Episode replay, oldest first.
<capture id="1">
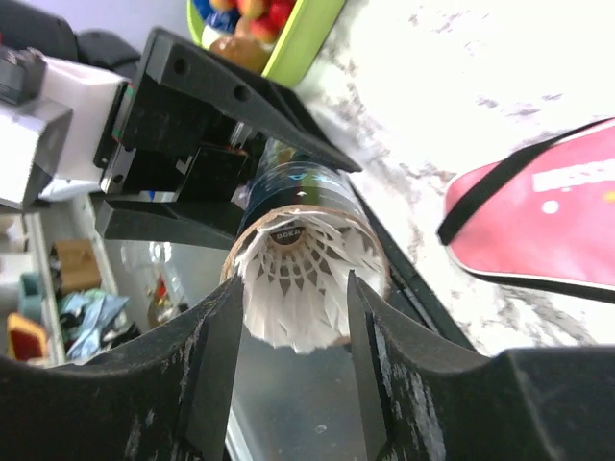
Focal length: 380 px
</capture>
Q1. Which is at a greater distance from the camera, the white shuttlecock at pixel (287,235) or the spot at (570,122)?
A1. The spot at (570,122).

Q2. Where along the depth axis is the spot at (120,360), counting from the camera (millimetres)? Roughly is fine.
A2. 70 millimeters.

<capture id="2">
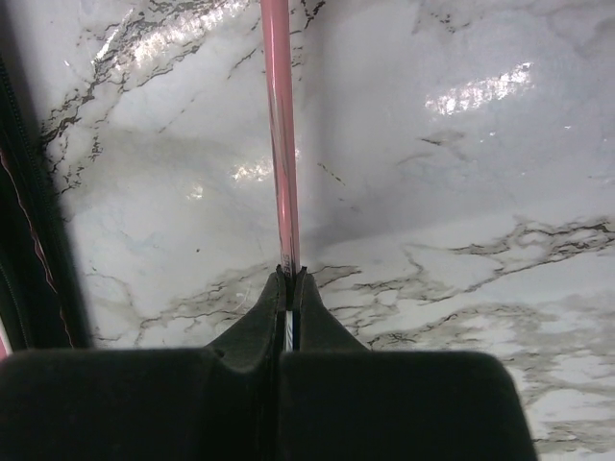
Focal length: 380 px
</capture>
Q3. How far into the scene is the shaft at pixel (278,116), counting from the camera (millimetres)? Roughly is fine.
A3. 129 millimeters.

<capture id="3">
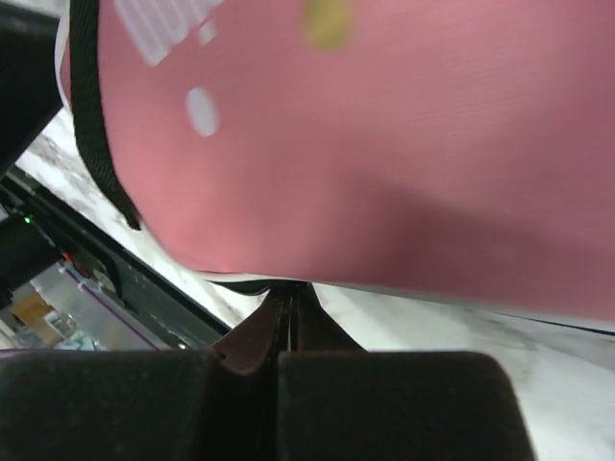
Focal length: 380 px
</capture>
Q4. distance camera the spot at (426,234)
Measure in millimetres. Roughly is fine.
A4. 105 millimeters.

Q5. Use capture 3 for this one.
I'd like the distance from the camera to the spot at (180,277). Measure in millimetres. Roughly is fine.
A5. 268 millimeters.

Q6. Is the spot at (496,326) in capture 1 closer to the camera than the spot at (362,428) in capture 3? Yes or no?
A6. No.

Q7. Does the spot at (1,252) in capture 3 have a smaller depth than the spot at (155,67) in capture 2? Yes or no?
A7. No.

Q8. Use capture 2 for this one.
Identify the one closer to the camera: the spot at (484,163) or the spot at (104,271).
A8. The spot at (484,163).

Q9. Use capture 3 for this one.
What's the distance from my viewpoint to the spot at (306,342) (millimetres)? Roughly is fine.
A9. 81 millimeters.

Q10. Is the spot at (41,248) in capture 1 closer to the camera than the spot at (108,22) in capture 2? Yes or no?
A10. No.

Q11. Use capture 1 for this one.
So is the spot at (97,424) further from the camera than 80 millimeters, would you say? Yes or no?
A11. No.

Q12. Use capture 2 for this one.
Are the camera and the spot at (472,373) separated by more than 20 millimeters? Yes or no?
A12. Yes.

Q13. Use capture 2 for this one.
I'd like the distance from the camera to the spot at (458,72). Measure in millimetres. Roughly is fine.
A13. 115 millimeters.

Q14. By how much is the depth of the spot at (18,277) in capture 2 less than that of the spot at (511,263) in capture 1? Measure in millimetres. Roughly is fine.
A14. 132 millimeters.

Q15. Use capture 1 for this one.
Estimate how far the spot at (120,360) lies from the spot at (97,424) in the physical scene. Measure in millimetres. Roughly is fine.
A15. 17 millimeters.

